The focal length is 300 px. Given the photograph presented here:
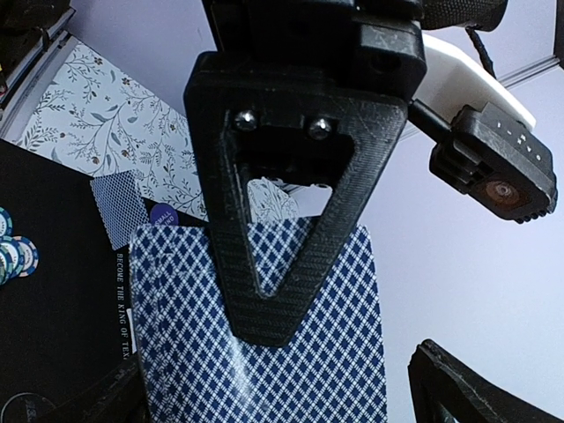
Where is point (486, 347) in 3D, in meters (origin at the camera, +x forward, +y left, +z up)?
(0.484, -0.426, -0.289)

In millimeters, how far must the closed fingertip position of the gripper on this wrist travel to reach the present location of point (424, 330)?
610

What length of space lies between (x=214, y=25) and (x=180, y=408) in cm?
11.0

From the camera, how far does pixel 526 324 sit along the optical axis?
0.45 meters

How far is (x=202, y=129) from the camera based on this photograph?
0.270ft

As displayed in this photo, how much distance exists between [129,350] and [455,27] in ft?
2.62

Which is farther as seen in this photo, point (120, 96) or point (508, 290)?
point (508, 290)

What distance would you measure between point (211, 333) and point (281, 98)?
0.07 m

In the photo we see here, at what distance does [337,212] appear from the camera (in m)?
0.08

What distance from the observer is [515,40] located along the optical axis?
1.685 feet

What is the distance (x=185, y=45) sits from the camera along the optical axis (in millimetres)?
487

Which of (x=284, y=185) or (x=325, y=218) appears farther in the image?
(x=284, y=185)

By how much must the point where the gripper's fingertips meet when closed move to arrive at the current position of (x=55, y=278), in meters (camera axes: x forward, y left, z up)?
(0.140, 0.228, -0.016)

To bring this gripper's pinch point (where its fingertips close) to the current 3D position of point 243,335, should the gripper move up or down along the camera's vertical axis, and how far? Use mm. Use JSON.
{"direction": "up", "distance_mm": 18}

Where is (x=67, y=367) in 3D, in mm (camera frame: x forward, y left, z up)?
(204, 203, -148)

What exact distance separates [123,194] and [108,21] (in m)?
0.34

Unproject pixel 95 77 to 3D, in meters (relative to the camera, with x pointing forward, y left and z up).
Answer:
(0.376, 0.295, 0.208)

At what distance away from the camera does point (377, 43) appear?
6.1 centimetres

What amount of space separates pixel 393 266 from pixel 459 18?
634mm

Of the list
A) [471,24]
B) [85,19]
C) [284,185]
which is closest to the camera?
[471,24]

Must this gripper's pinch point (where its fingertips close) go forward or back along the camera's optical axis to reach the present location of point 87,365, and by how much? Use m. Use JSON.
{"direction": "forward", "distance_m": 0.130}

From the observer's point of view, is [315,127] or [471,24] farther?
[471,24]

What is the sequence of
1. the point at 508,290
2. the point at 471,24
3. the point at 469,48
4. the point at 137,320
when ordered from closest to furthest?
1. the point at 137,320
2. the point at 471,24
3. the point at 508,290
4. the point at 469,48

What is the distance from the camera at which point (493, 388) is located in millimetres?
55

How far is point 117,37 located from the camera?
16.95 inches

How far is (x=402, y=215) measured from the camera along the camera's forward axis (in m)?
0.71

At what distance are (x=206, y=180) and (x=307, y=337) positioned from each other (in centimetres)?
5.3
